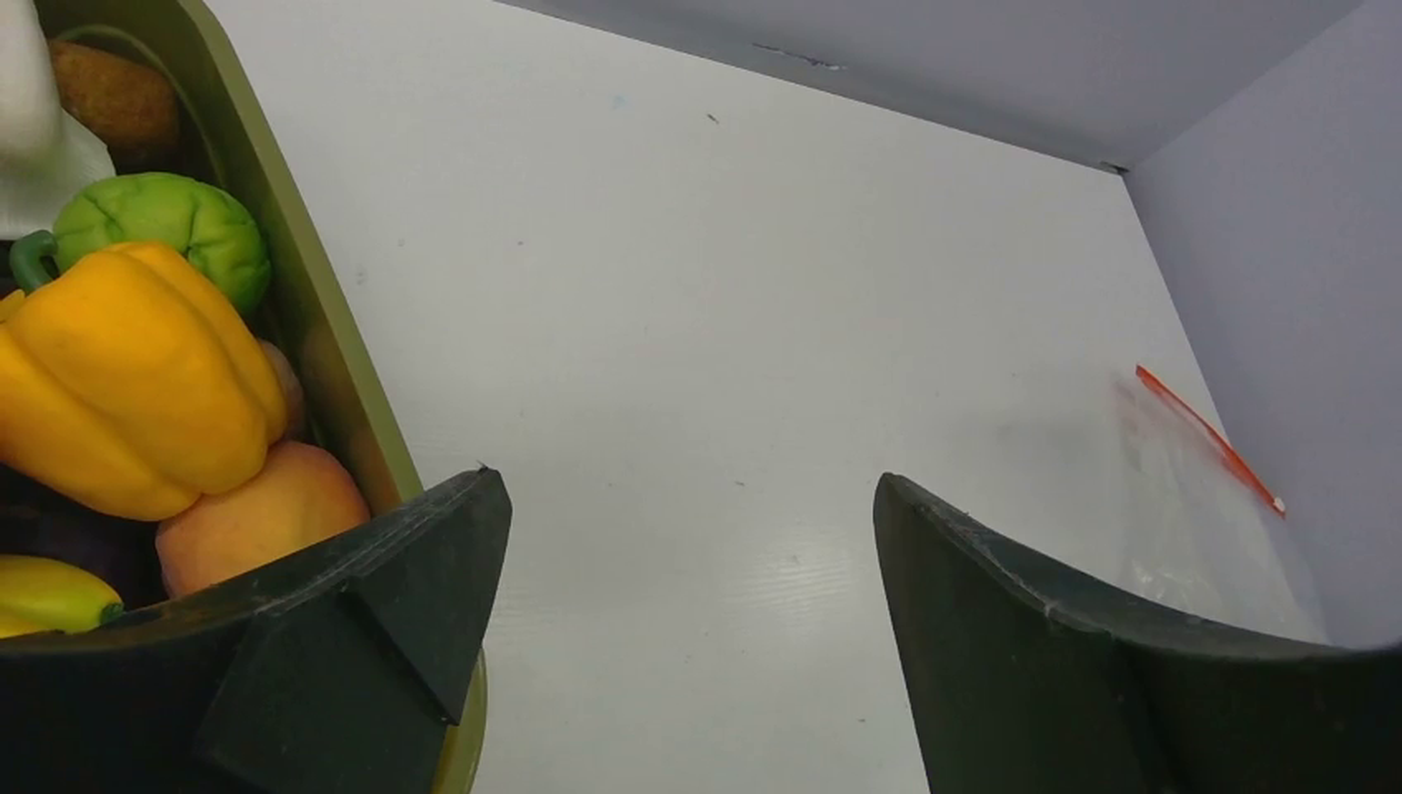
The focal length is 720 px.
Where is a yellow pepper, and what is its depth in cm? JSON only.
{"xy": [143, 409], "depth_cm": 21.0}
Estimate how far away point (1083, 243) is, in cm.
78.5
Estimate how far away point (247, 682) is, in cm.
6.8
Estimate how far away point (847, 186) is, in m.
0.654
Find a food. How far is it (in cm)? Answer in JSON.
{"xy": [295, 505], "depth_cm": 25.2}
